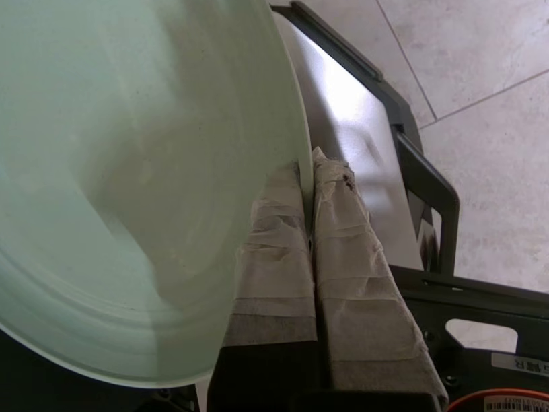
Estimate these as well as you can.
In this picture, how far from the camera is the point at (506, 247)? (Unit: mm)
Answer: Around 693 millimeters.
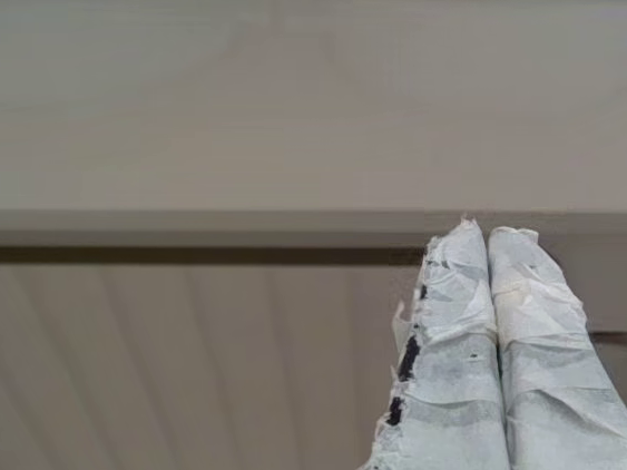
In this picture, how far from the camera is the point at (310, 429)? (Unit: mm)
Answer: Around 480 millimeters.
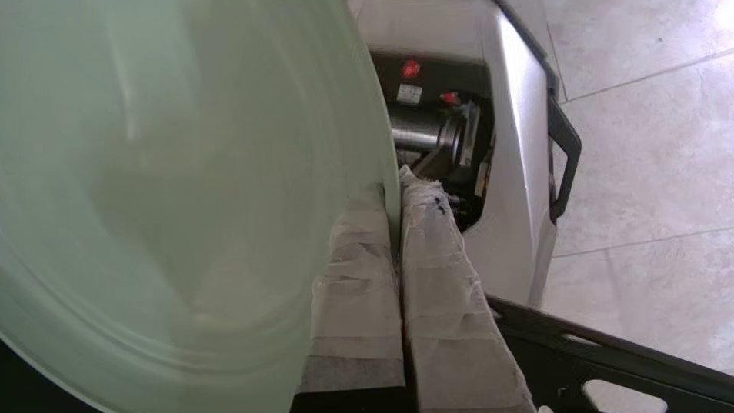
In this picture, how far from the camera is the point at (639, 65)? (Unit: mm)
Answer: Around 937 millimeters.
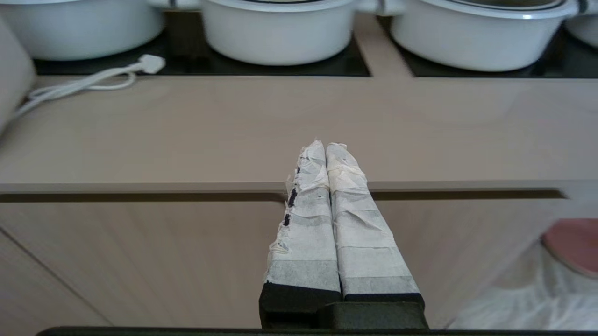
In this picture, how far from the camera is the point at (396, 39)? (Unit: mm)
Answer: Around 673 millimeters.
